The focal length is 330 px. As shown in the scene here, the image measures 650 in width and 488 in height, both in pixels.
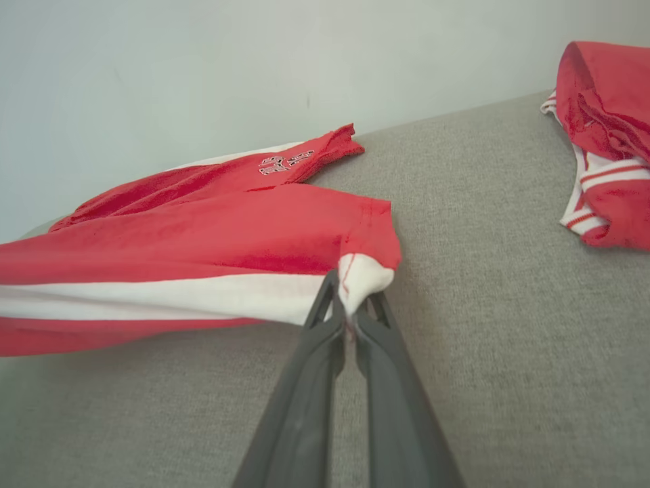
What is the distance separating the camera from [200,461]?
161mm

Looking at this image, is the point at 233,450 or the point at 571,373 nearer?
the point at 571,373

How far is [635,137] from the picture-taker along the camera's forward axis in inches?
6.55

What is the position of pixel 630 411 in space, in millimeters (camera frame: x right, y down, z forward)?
(114, 63, 105)

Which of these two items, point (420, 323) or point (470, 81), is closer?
point (420, 323)

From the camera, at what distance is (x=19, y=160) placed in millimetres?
715

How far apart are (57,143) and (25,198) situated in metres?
0.230

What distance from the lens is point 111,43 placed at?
1.689 ft

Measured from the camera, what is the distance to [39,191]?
76.6cm

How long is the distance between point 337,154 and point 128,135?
464mm

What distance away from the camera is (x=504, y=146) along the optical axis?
0.799 ft

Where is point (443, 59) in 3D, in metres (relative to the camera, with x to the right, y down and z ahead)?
(0.151, -0.236, 0.424)

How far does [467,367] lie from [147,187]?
356mm

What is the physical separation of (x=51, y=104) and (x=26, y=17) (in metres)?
0.133

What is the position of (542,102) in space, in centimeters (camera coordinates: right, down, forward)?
(18.9, -12.5, 27.8)

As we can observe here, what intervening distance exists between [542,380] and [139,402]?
21.9 cm

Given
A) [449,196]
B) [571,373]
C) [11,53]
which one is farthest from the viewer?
[11,53]

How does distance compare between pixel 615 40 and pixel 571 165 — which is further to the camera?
pixel 615 40

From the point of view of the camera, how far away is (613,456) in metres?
0.098

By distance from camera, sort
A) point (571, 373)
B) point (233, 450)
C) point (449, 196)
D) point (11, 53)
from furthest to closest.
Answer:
1. point (11, 53)
2. point (449, 196)
3. point (233, 450)
4. point (571, 373)

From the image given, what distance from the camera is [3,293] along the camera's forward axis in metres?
0.188

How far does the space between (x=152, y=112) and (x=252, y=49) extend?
0.700ft

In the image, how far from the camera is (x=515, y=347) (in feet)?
0.449
